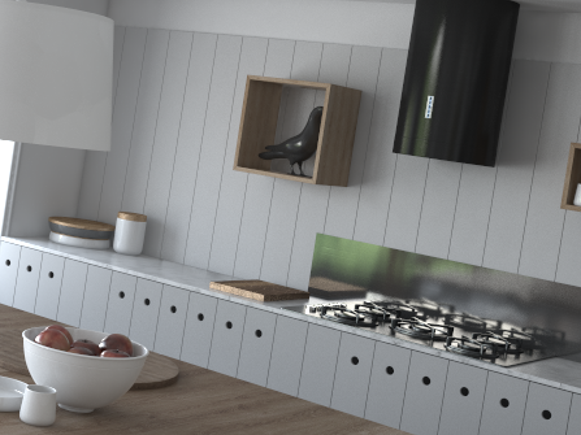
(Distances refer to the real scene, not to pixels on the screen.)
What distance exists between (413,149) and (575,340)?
3.27ft

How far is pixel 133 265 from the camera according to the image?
5.56 meters

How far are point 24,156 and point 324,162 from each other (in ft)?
5.40

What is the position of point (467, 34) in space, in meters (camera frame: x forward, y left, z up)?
(4.76, -0.70, 0.74)

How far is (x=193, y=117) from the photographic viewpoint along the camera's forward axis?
591 centimetres

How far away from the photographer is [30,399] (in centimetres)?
259

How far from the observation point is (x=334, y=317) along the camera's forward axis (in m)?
4.90

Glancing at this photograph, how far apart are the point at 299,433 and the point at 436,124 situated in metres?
2.10

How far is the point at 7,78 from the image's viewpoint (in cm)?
227

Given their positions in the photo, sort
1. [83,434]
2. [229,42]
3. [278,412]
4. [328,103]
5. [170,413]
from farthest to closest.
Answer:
1. [229,42]
2. [328,103]
3. [278,412]
4. [170,413]
5. [83,434]

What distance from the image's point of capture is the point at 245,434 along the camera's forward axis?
288 cm

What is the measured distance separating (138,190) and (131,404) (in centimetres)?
321

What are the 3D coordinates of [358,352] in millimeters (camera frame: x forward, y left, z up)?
(4783, -263, -539)

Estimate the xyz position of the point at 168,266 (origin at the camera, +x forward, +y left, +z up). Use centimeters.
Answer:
(573, 60, -25)

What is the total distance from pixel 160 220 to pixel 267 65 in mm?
997

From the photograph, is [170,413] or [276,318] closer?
[170,413]

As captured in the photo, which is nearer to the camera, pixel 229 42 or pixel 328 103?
pixel 328 103

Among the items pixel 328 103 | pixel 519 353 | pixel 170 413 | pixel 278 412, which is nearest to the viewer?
pixel 170 413

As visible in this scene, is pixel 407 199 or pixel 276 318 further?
pixel 407 199

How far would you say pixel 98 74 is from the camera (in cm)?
240

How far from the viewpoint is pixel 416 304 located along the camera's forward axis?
17.3ft

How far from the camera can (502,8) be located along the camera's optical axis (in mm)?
4785

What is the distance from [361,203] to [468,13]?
1.08m
